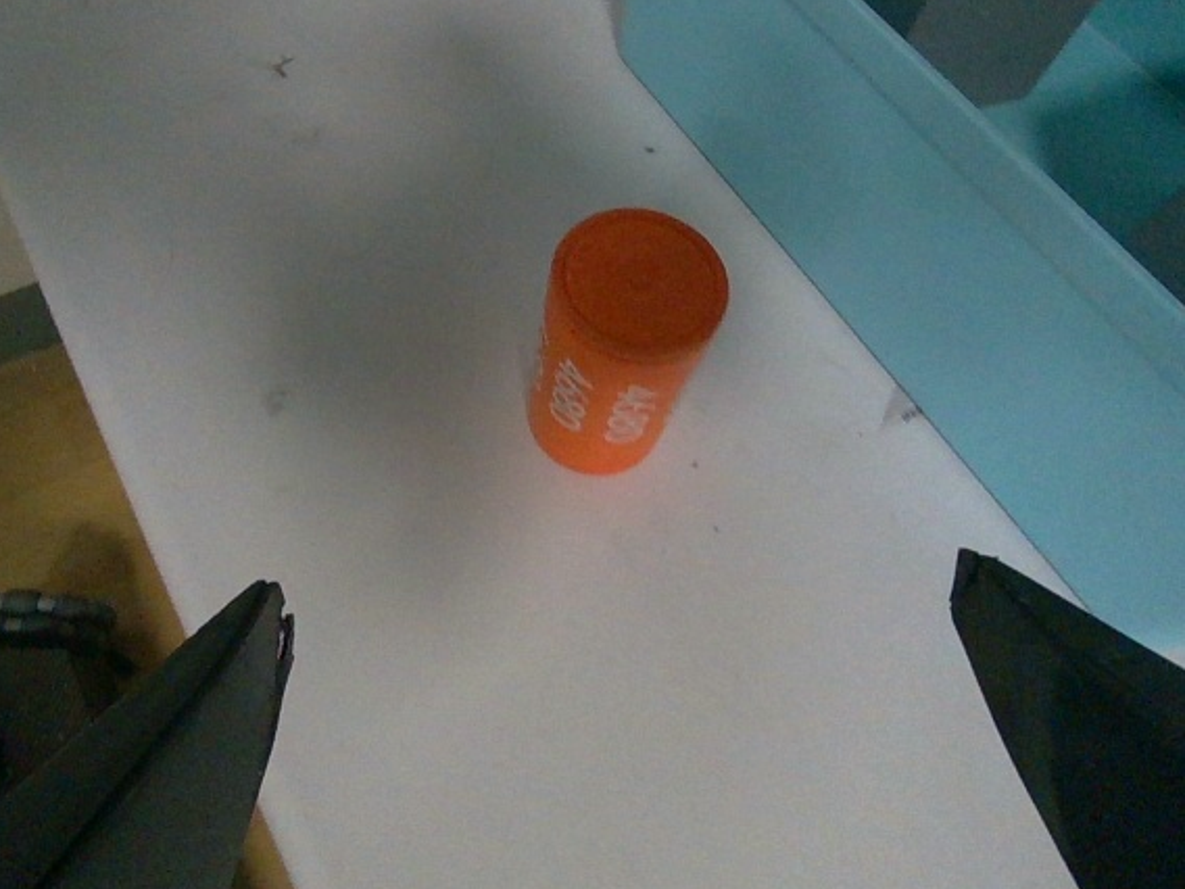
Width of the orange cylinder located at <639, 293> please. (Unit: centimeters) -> 4
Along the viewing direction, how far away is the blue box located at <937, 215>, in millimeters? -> 235
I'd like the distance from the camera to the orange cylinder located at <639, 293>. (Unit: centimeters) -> 21
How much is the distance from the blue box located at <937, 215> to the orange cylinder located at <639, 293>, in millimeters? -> 97
